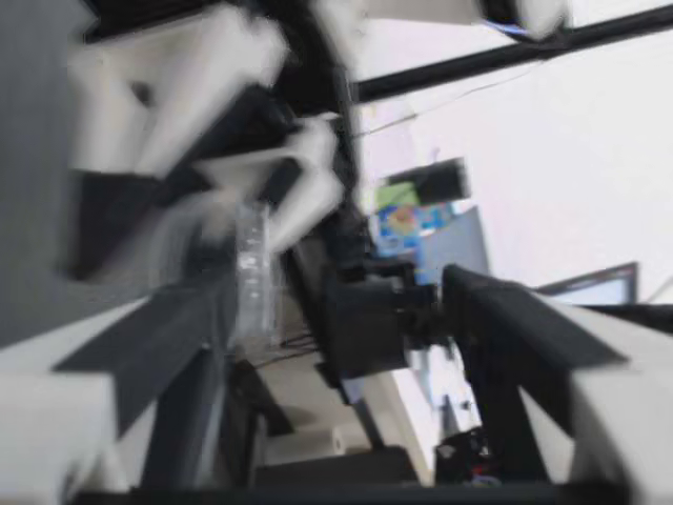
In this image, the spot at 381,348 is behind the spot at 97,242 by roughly 0.46 m.
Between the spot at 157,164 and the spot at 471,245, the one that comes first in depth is the spot at 157,164.
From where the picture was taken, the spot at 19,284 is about 0.26 m away.
